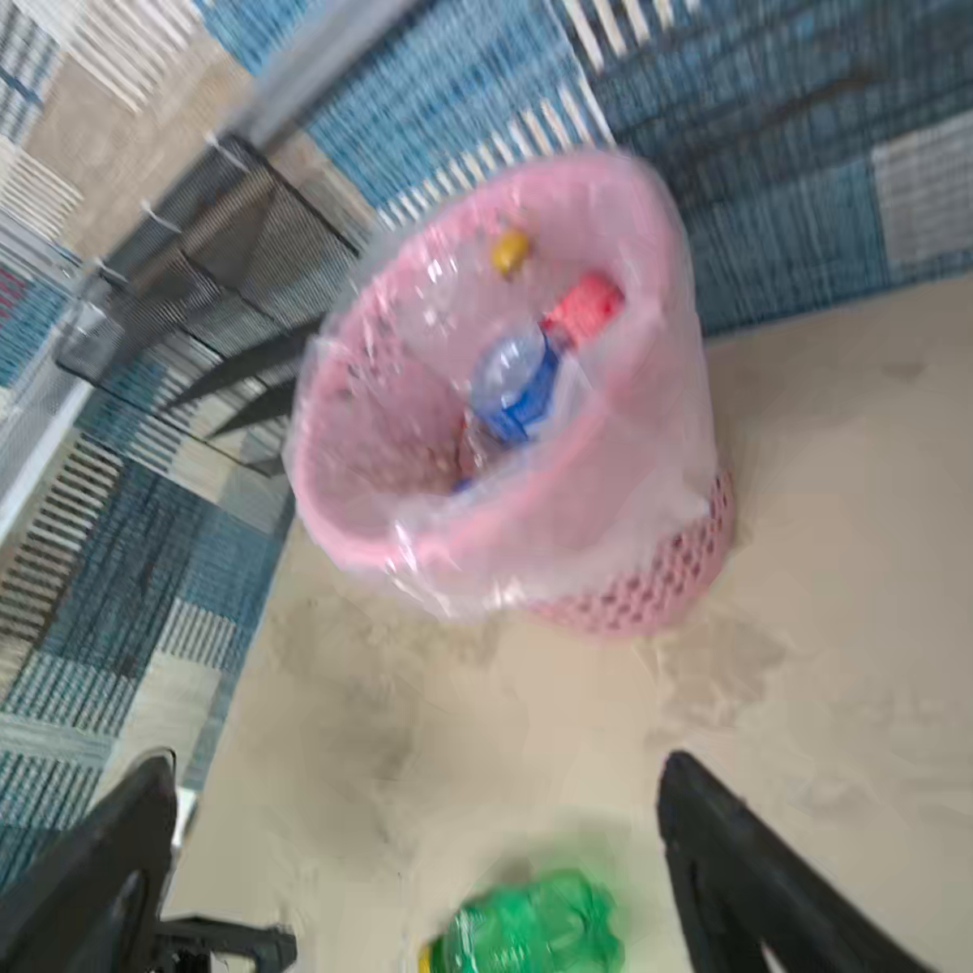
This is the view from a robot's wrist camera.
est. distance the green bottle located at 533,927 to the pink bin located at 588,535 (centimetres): 24.6
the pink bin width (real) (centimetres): 26.1
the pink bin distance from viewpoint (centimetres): 26.1
